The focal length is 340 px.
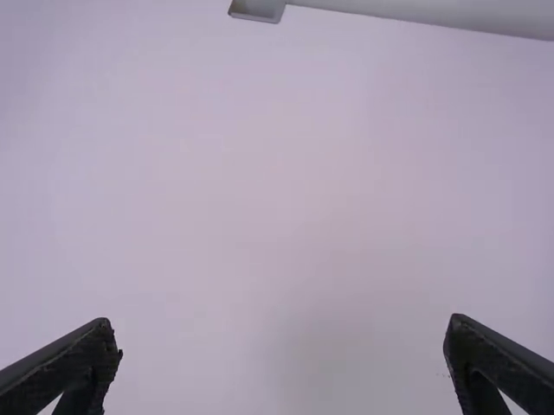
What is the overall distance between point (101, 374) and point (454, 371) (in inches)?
3.69

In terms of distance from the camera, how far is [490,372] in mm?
74

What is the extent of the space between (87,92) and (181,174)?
159mm

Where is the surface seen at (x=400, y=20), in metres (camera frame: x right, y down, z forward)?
(0.136, -0.213, 0.375)

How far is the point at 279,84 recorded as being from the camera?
36.0 cm

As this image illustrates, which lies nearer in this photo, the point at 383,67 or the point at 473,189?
the point at 473,189

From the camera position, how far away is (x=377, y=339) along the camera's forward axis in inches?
10.81

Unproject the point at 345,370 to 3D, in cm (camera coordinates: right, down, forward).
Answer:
(5.4, 12.7, 27.0)

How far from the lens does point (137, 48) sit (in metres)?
0.393

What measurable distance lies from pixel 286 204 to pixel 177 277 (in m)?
0.119

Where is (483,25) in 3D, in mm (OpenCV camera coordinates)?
(229, -208, 374)

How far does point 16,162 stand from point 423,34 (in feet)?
1.505

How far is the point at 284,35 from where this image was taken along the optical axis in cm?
38.1

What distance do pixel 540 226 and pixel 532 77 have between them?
0.516 ft

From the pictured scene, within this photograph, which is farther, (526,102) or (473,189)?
(526,102)

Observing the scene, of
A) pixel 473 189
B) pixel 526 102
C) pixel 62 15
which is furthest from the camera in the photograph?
pixel 62 15

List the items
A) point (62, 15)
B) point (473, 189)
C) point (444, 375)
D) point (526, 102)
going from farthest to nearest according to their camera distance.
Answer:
point (62, 15), point (526, 102), point (473, 189), point (444, 375)

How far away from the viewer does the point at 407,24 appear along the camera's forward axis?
37.1 centimetres

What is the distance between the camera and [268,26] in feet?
1.272

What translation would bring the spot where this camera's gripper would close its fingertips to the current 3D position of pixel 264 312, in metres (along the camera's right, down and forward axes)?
(-0.012, 0.051, 0.194)

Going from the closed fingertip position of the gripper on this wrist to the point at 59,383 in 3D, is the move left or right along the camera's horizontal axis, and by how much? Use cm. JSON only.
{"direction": "left", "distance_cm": 4.8}

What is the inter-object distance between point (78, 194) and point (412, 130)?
1.109 feet

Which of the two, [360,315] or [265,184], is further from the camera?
[265,184]

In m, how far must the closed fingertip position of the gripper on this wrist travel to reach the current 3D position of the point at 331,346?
0.201

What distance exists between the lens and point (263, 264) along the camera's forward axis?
302 millimetres

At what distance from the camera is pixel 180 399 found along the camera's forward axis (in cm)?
27.4

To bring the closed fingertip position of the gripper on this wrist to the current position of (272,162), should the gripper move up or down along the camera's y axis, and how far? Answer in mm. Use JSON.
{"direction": "up", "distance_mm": 83}
